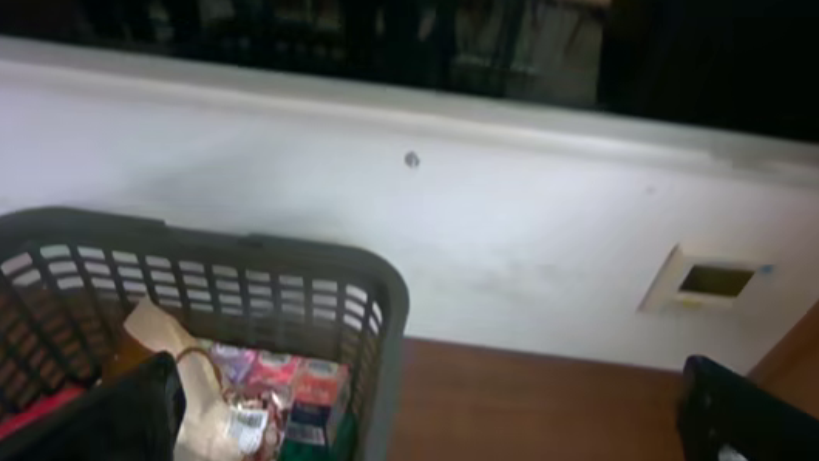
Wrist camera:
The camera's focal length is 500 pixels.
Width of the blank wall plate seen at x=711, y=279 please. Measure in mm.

143 mm

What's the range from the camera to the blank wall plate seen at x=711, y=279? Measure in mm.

654 mm

